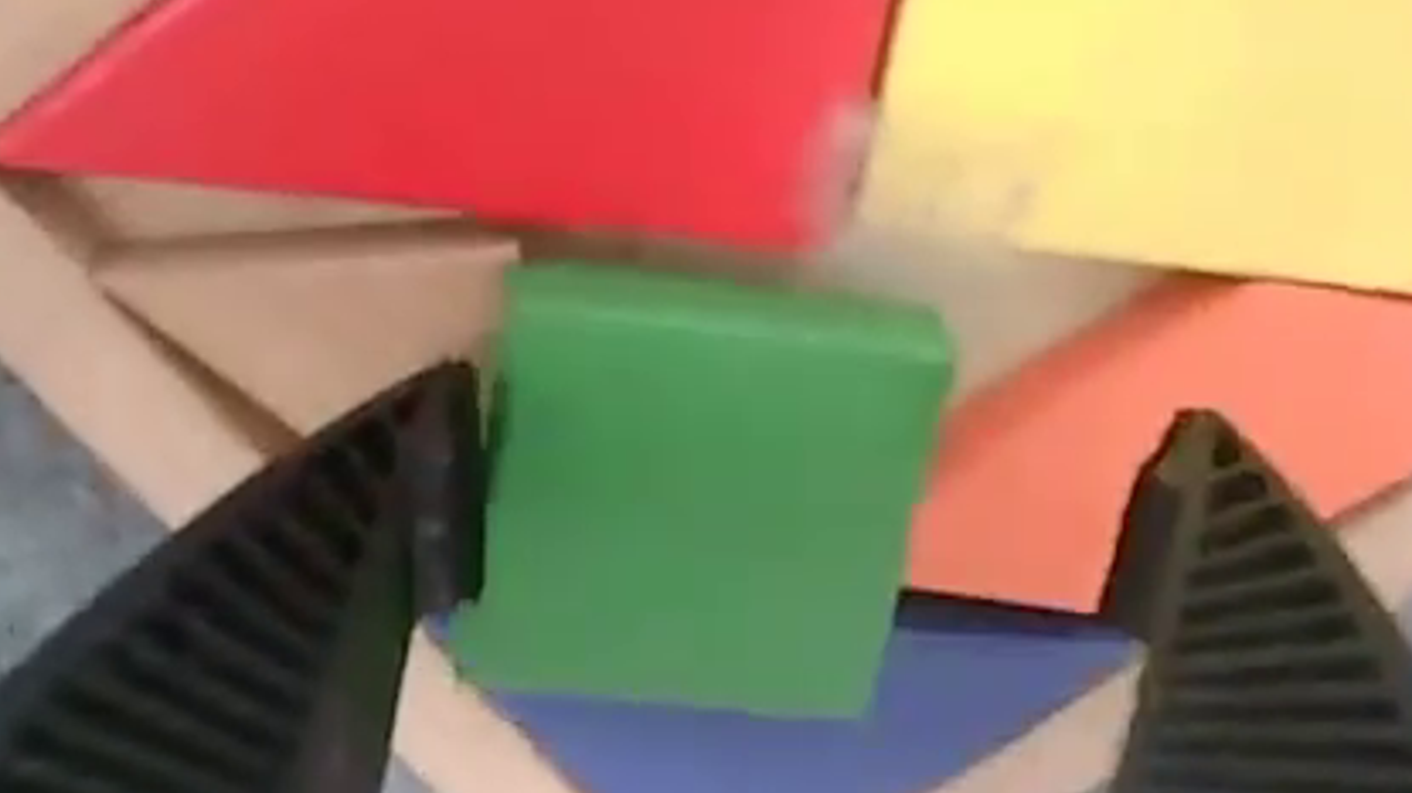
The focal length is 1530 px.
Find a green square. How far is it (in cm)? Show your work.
Position in the image: (709, 447)
Opposite edges: (671, 698), (737, 284)
Apparent span = √((737 − 671)² + (698 − 284)²) = 419 px
Real span ≈ 3.6 cm
Depth = focal length × real span ÷ apparent span = 1530 × 3.6 ÷ 419 = 13.1 cm
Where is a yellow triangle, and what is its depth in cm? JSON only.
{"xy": [1192, 42], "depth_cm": 12.4}
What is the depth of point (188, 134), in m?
0.120
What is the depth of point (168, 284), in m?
0.125
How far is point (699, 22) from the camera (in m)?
0.120
